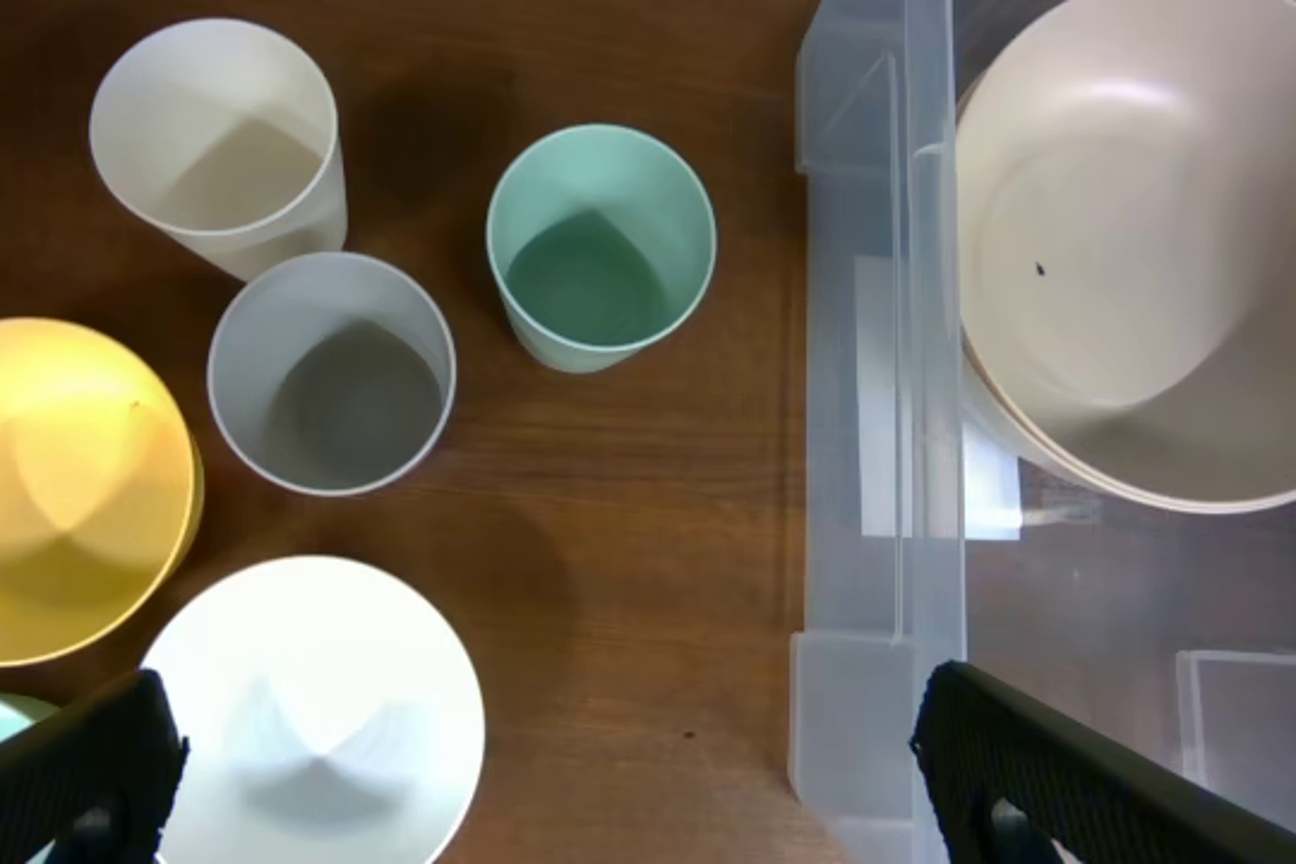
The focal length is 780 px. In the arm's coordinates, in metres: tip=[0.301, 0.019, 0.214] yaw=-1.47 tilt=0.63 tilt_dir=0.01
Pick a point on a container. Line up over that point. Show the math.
Container: at (1126, 584)
Going straight down, the gripper lands at: (516, 612)
Offset right in the picture ≈ 0.267 m
Offset up in the picture ≈ 0.013 m
Picture right, in the arm's axes = (cos(yaw), sin(yaw)) = (cos(-1.47), sin(-1.47)) = (0.101, -0.995)
Picture up, in the arm's axes = (-sin(yaw), cos(yaw)) = (0.995, 0.101)
Move = offset right × picture right + offset up × picture up = 0.267 × (0.101, -0.995) + 0.013 × (0.995, 0.101) = (0.040, -0.264) m
Target = tip + move = (0.301, 0.019) + (0.040, -0.264) = (0.341, -0.245) m
Length of the move = √(0.040² + (-0.264)²) = 0.267 m
Already lined up (within 0.02 m)? 0.267 ≥ 0.02, so no
